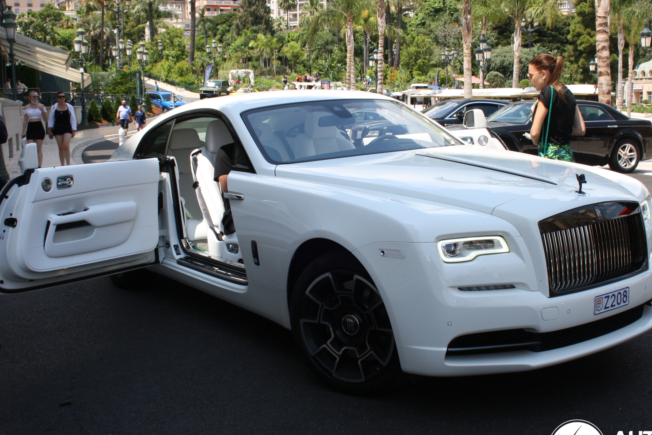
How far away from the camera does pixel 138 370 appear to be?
4078 mm

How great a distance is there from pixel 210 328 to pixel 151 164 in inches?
47.0

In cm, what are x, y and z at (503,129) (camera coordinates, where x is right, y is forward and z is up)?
(355, 1367, 176)

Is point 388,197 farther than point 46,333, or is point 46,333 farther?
point 46,333

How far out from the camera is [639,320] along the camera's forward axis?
11.7 feet

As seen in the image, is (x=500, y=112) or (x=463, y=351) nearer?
(x=463, y=351)

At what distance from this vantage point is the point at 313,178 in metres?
3.89

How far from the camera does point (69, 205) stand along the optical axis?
4.17 meters

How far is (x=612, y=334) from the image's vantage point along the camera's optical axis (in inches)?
133

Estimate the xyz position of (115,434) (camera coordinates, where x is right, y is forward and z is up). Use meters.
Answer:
(-1.00, 3.30, -1.02)

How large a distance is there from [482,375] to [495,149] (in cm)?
193

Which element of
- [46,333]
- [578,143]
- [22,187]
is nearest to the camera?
[22,187]

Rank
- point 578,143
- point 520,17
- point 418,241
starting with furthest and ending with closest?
point 520,17
point 578,143
point 418,241

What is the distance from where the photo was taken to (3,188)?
13.5 ft

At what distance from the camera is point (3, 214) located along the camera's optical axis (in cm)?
397

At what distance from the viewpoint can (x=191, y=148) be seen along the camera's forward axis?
6017 millimetres

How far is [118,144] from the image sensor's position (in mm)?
28481

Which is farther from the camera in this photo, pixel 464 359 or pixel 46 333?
pixel 46 333

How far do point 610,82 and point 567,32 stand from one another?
60.6 metres

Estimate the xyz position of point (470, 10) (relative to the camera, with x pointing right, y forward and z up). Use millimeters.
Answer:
(6121, 28791, 8748)

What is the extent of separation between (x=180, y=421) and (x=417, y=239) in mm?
1475

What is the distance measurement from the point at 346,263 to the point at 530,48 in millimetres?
62863

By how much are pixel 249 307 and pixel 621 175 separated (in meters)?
2.38
